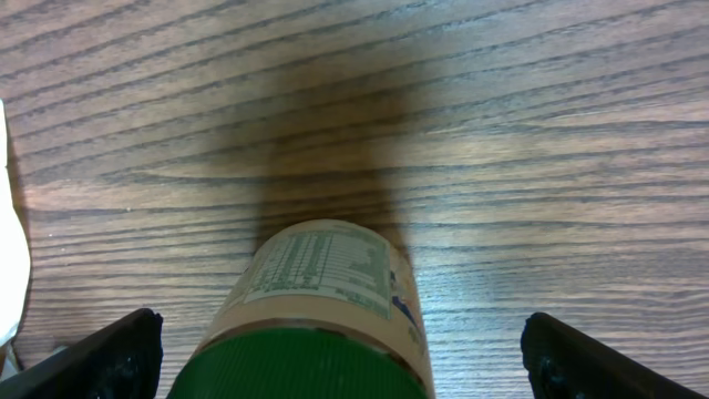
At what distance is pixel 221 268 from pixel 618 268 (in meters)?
0.155

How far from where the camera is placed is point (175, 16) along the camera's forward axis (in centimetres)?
11.5

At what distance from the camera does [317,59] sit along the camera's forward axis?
0.117 metres

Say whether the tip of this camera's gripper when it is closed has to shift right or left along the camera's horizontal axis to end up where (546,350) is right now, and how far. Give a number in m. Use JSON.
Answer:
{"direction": "right", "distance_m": 0.046}

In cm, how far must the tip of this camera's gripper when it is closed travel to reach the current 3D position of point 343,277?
1.4

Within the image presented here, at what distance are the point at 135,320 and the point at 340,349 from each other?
5.0cm

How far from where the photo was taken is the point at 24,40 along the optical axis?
0.397 feet

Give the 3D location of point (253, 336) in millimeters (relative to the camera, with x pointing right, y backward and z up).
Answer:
(-21, -76, -29)

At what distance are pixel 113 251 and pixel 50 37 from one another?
8.1cm

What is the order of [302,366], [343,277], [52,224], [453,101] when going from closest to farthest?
[302,366] → [343,277] → [453,101] → [52,224]

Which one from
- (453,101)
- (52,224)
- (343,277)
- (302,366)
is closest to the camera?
(302,366)

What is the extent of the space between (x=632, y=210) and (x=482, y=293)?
61mm

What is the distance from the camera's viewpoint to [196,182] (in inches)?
5.30

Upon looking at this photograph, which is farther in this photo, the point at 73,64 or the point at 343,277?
the point at 73,64

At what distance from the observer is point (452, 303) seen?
14.5cm

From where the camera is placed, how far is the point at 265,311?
0.083 metres

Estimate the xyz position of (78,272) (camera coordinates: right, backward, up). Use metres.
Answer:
(-0.118, -0.153, -0.032)

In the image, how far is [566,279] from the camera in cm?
13.8

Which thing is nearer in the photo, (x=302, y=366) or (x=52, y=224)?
(x=302, y=366)

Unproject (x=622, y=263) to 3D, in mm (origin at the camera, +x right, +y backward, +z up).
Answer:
(102, -134, -25)

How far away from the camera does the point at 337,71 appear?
0.118 metres

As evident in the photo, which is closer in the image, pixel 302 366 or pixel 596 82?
pixel 302 366

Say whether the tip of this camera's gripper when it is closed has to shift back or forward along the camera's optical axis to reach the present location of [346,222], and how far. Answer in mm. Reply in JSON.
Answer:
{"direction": "forward", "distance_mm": 40}

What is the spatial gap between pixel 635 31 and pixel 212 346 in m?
0.146

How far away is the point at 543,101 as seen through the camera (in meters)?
0.116

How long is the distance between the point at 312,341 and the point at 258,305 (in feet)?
0.064

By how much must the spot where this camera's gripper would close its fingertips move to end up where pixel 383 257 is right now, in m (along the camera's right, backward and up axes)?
(0.011, -0.022, 0.016)
